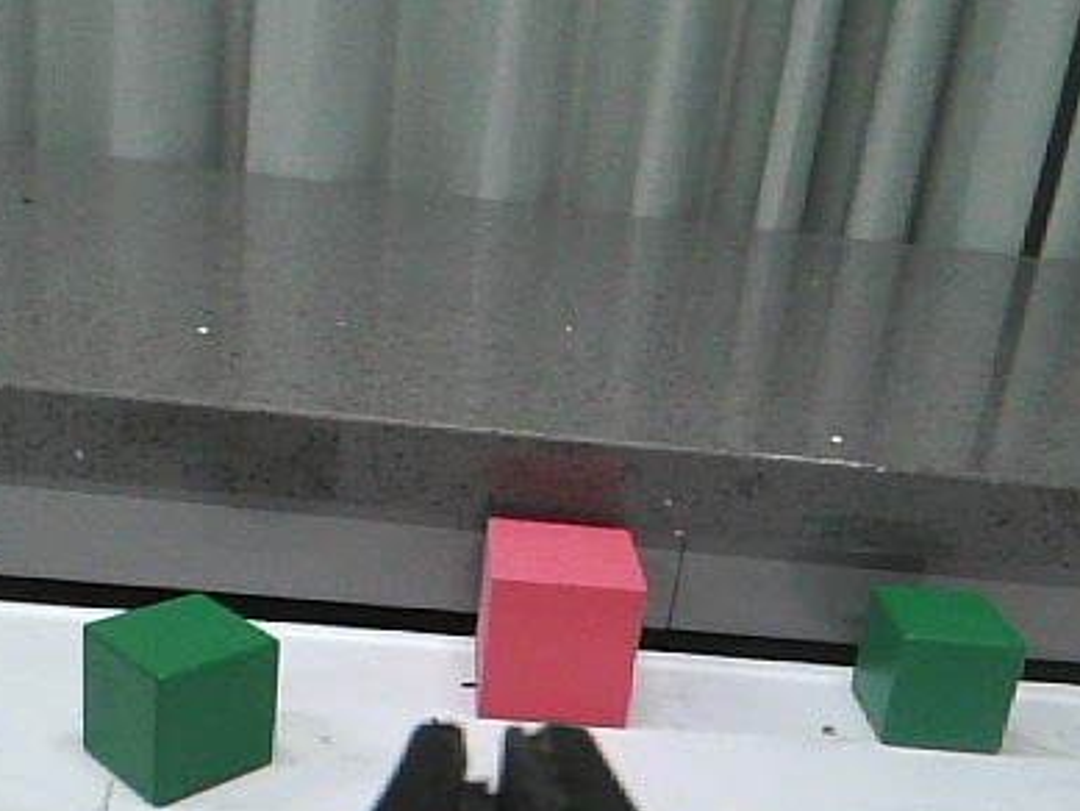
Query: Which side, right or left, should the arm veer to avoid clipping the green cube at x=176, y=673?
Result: right
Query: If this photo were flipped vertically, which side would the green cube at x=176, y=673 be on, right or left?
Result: left
